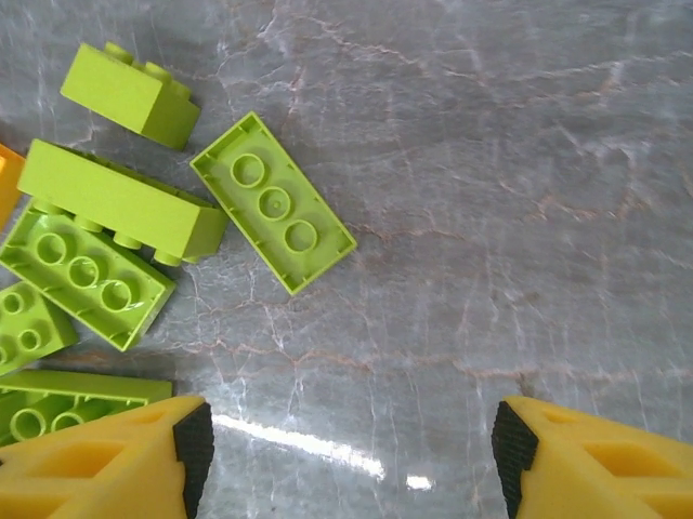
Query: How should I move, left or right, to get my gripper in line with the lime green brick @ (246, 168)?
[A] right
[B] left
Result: [B] left
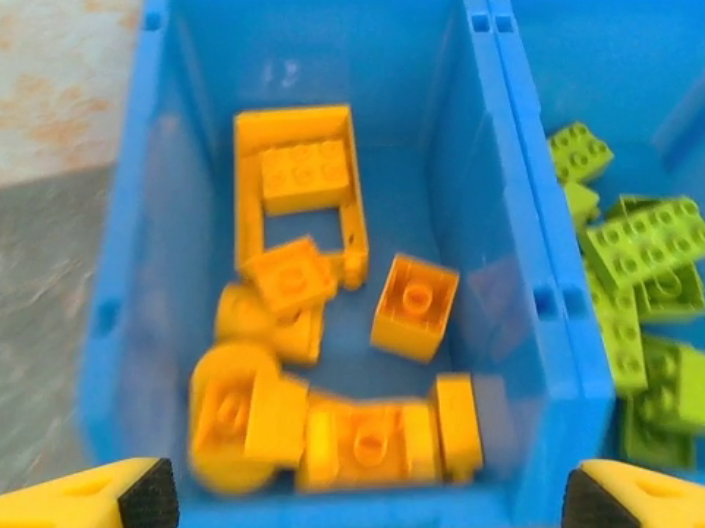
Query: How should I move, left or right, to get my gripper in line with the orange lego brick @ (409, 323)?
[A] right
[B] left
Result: [A] right
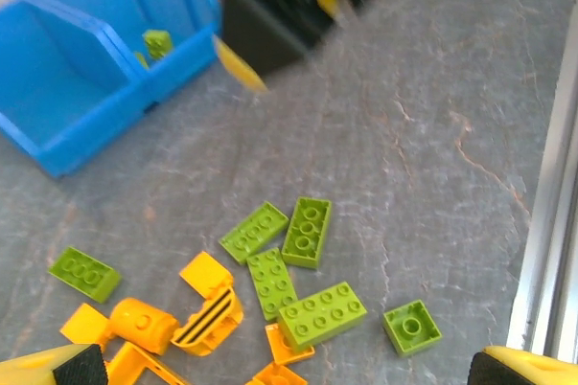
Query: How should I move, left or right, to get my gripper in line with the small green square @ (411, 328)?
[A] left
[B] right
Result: [B] right
